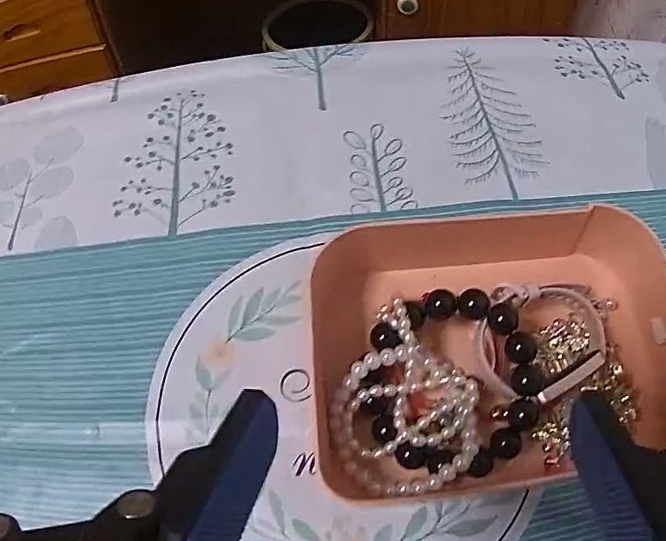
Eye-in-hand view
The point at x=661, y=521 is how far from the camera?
0.065m.
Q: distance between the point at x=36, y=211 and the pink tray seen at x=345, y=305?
0.233m.
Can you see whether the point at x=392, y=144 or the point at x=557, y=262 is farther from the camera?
The point at x=392, y=144.
